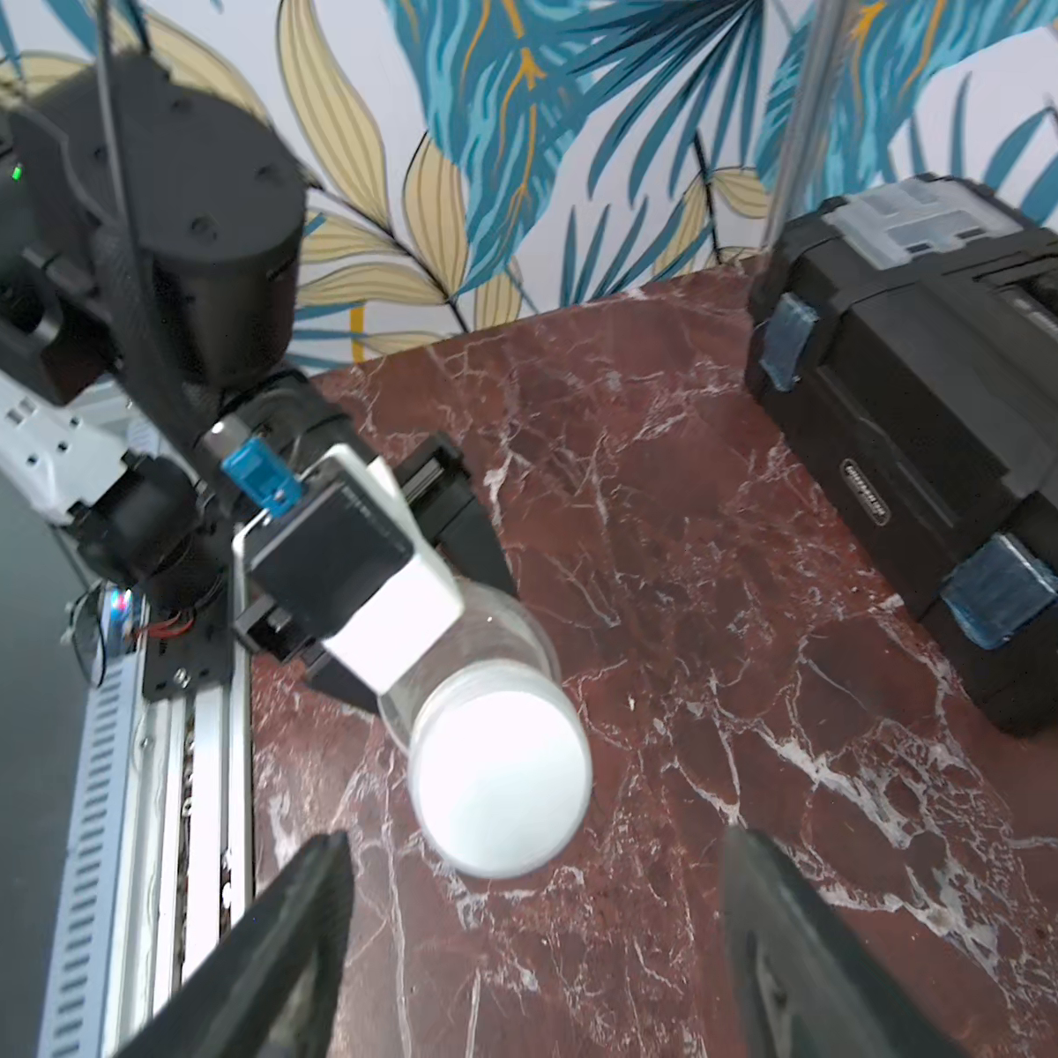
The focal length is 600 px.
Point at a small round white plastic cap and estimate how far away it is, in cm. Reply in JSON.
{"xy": [498, 747], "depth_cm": 12.1}
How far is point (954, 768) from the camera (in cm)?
42.9
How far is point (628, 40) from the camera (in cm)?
61.1
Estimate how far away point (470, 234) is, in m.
0.715
